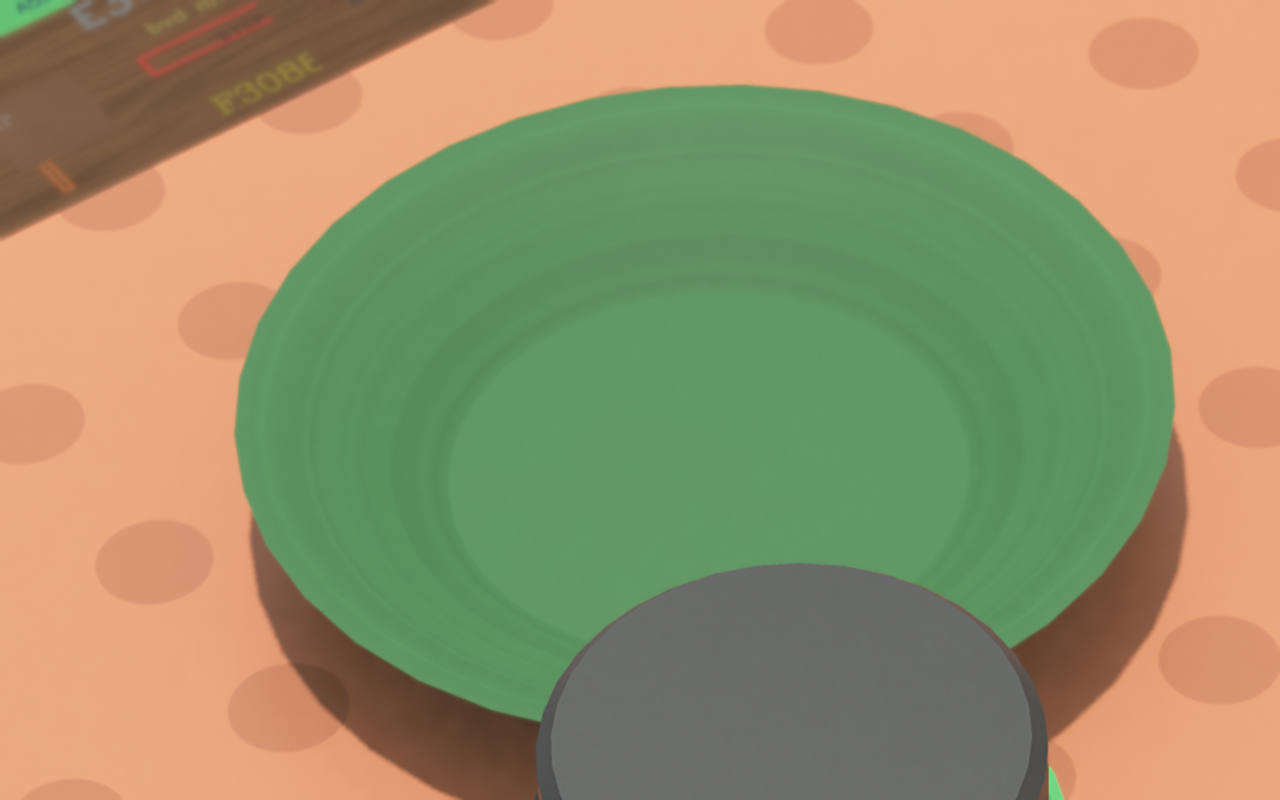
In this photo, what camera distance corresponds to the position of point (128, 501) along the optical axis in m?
0.966

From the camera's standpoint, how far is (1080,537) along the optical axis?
3.028 feet

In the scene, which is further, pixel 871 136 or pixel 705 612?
pixel 871 136

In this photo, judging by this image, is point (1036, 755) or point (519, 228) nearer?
point (1036, 755)

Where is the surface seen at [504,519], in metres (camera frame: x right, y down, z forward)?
(-0.022, 0.019, 0.953)

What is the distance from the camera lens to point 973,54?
3.398ft

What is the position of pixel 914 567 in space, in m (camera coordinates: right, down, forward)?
(0.044, 0.027, 0.940)

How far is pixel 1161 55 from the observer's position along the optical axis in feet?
3.389

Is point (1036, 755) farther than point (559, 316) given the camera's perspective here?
No

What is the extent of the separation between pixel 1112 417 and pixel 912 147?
71 millimetres

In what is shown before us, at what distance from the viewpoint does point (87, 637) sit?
3.098 feet

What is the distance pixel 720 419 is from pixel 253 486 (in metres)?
0.081

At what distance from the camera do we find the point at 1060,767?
913mm

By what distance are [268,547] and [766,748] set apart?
0.699 feet

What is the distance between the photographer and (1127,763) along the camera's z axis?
913 mm

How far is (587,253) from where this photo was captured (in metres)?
0.990

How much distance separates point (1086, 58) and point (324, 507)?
0.579ft

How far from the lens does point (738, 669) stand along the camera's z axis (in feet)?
2.420

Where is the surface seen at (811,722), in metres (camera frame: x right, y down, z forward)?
(0.021, 0.040, 0.730)

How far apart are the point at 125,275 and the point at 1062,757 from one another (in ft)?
0.637

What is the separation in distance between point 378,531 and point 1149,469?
0.123m
